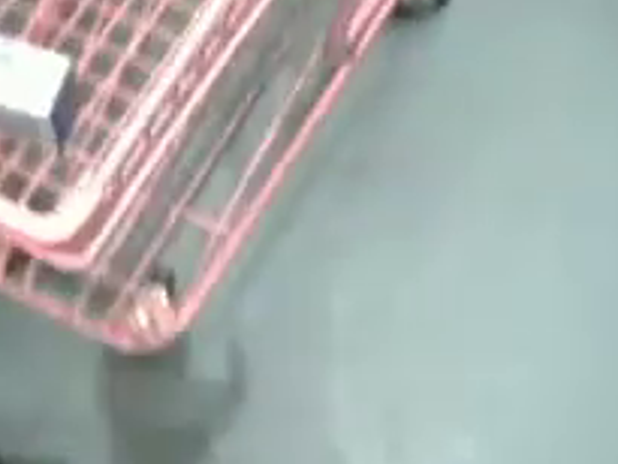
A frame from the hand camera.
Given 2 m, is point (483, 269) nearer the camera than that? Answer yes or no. yes
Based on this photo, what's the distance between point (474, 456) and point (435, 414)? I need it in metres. 0.06 m
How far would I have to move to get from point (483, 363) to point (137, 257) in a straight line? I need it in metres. 0.43 m
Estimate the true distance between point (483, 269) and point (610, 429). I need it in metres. 0.23 m
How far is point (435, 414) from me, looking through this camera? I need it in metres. 1.20 m
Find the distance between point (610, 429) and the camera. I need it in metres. 1.21 m
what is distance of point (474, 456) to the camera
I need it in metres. 1.19 m
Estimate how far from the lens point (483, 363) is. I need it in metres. 1.21 m
